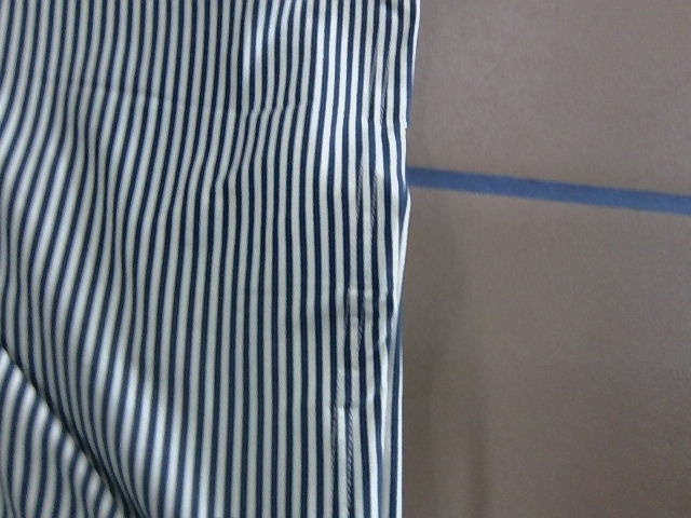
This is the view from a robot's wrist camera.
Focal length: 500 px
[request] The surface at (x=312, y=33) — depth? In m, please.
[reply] 0.246 m.
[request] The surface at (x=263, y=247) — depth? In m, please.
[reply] 0.220 m.
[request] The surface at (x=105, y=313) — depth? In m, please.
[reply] 0.210 m.
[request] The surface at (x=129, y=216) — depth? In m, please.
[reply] 0.221 m.
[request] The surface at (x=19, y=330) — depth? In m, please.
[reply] 0.208 m.
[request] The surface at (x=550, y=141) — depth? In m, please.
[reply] 0.251 m.
